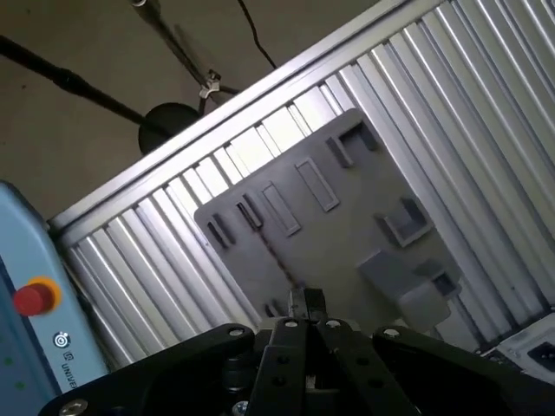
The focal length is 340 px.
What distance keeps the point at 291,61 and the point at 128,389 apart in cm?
34.0

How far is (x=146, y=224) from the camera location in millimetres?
370

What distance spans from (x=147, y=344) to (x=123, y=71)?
1014mm

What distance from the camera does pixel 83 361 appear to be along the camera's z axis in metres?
0.34

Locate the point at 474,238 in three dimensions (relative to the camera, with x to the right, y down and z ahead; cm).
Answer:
(21.0, 2.9, 36.4)

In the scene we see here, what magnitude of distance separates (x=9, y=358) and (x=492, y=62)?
580mm

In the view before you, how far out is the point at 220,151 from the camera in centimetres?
36.2

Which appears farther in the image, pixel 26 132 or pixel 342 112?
pixel 26 132

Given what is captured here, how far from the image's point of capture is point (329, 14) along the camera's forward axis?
1.09m

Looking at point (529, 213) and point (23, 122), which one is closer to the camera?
point (529, 213)

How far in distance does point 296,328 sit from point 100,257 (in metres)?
0.32

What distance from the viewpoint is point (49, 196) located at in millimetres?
1125

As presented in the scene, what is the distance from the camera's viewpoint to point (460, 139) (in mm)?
357

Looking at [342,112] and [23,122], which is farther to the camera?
[23,122]

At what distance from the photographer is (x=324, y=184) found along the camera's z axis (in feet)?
1.13

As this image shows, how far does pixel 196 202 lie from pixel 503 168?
0.33 metres

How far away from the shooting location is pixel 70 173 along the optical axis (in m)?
1.12

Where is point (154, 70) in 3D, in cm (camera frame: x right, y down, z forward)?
(-40.1, -45.9, 110.6)

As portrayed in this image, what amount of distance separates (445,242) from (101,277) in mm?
376

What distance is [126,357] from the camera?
14.86 inches

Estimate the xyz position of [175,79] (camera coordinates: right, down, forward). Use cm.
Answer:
(-33.3, -43.0, 110.7)
